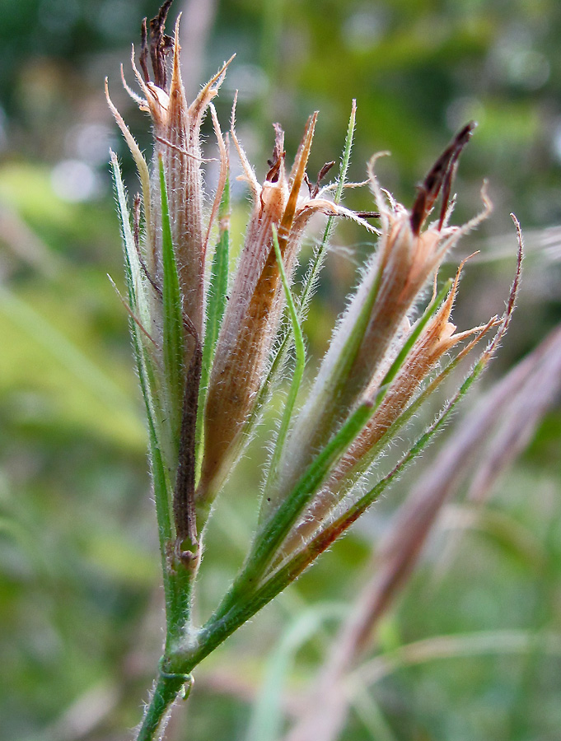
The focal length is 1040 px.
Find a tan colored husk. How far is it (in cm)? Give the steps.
Location: (382, 325)
Edges: (283, 488), (483, 187)
Size in the image = √((483 - 283)² + (488 - 187)²) = 361 px
Physical size ≈ 1.9 cm
Distance from the camera = focal length × physical size / size in the image = 1040 × 1.9 / 361 = 5.5 cm
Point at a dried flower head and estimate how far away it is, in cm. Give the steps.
Location: (254, 346)
Edges: (151, 736), (170, 0)
Size in the image = √((170 - 151)² + (736 - 0)²) = 736 px
Physical size ≈ 3.9 cm
Distance from the camera = focal length × physical size / size in the image = 1040 × 3.9 / 736 = 5.5 cm
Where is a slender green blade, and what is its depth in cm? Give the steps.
Location: (309, 283)
Edges: (247, 436), (353, 100)
Size in the image = √((353 - 247)² + (436 - 100)²) = 352 px
Physical size ≈ 1.9 cm
Distance from the camera = focal length × physical size / size in the image = 1040 × 1.9 / 352 = 5.6 cm
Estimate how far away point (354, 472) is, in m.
0.056
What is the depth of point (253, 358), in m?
0.058
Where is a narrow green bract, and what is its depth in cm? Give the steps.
Location: (170, 310)
Edges: (161, 160), (178, 426)
Size in the image = √((178 - 161)² + (426 - 160)²) = 267 px
Physical size ≈ 1.4 cm
Distance from the camera = focal length × physical size / size in the image = 1040 × 1.4 / 267 = 5.5 cm
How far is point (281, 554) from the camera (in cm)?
5.5
